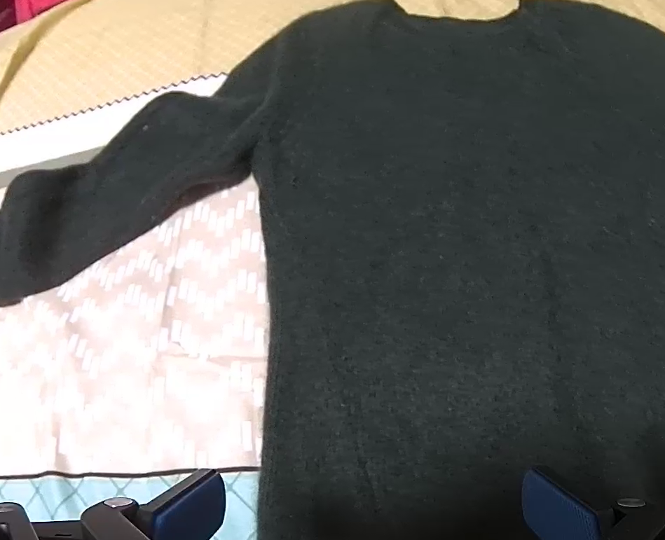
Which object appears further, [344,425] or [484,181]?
[484,181]

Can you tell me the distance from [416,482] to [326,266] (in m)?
0.14

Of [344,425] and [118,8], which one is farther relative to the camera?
[118,8]

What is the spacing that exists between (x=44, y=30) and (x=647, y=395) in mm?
689

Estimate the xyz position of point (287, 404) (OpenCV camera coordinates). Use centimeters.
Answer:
(-2.4, 7.1, 27.3)

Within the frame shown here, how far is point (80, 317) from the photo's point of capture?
1.112ft

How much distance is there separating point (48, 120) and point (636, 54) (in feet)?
1.81

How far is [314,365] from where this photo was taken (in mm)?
283

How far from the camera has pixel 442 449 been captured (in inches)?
9.84

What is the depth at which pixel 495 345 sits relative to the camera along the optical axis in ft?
0.92

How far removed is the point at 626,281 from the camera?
29.3 centimetres

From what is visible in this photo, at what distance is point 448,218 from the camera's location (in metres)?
0.34

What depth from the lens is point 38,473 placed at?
278mm

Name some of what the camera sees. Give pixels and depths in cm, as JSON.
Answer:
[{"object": "patterned bedspread", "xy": [61, 363], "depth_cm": 31.9}]

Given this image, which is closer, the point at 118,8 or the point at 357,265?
the point at 357,265

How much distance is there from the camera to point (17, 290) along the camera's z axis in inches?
13.98

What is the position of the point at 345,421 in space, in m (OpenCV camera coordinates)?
(0.006, 0.078, 0.264)

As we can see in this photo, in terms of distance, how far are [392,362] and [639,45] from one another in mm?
373
